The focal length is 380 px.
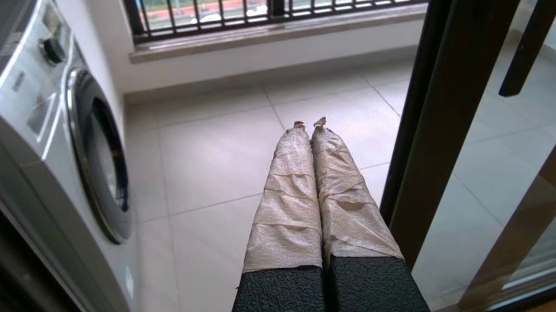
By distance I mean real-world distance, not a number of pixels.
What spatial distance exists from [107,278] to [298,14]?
1.71m

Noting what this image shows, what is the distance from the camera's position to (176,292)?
1278 millimetres

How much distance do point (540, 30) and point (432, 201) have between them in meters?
0.28

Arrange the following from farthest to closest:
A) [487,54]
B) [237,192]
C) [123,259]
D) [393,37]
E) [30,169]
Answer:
[393,37] > [237,192] > [123,259] > [30,169] > [487,54]

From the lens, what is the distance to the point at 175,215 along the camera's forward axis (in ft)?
4.97

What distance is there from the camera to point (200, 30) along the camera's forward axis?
2076mm

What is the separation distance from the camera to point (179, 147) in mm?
1793

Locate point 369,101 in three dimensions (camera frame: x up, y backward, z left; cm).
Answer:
(29.8, -204.1, -49.8)

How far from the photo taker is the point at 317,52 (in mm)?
2162

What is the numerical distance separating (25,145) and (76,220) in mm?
205

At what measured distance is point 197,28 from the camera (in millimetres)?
2069

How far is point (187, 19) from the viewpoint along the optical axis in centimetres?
203.5

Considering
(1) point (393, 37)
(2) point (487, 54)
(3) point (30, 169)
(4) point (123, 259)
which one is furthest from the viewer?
(1) point (393, 37)

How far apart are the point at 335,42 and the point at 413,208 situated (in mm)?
1748

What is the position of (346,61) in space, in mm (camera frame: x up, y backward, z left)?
(568, -2254, -411)

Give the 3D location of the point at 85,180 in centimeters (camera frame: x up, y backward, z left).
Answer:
(-5.4, -83.4, 43.1)

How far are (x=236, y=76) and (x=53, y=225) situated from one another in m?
1.50

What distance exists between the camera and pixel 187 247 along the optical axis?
4.616ft

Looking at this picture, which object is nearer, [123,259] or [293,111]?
[123,259]

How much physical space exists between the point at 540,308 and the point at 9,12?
5.392 ft

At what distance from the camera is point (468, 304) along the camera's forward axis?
106.6 cm

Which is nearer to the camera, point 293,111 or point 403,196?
point 403,196

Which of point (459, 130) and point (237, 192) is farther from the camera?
point (237, 192)
